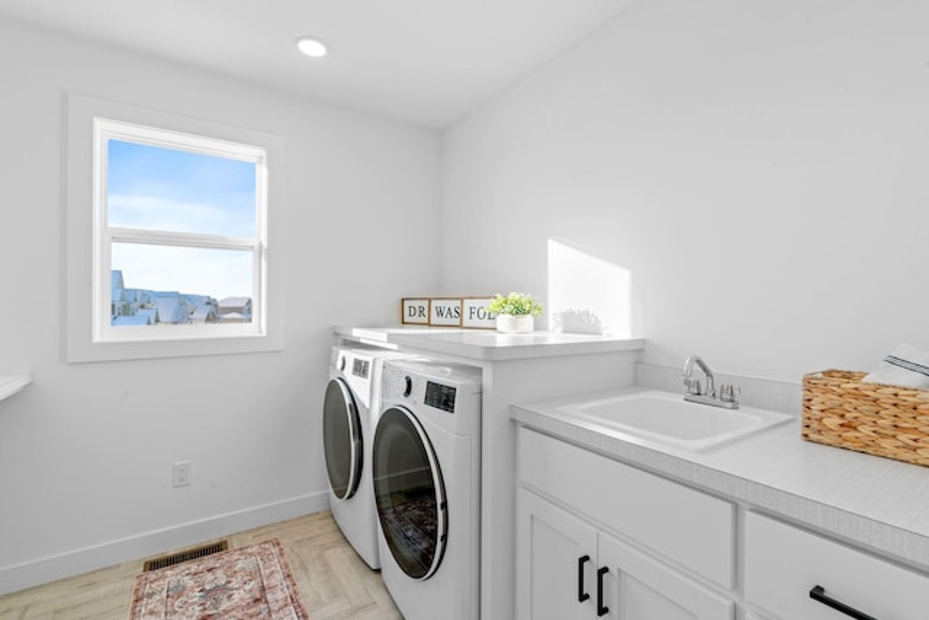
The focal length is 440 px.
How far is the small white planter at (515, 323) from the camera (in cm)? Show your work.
Edge pixels: (495, 323), (535, 324)
Real size ≈ 18.9 cm
Size in the image = √((535 - 495)² + (324 - 323)²) = 40 px
Distance = focal length × real size / size in the image = 440 × 18.9 / 40 = 207.9 cm
